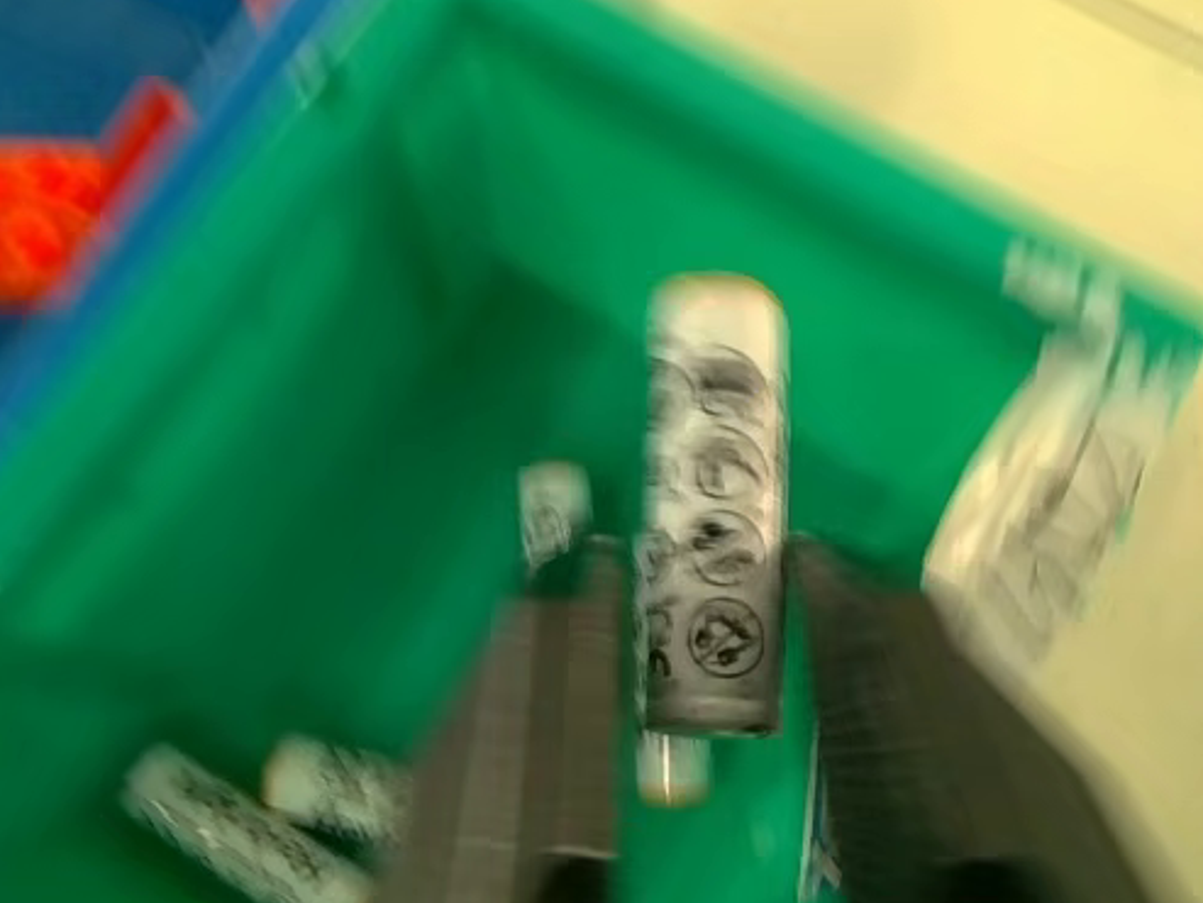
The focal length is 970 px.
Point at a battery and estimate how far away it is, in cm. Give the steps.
Position in the image: (711, 506)
Edges: (646, 504), (785, 507)
Size in pixels = sqrt((785 - 646)**2 + (507 - 504)**2) = 139 px
True size ~ 1.4 cm
Depth = focal length * true size / size in pixels = 970 * 1.4 / 139 = 9.8 cm
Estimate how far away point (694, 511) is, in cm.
9.8
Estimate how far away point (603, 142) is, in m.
0.153
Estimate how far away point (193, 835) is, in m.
0.164
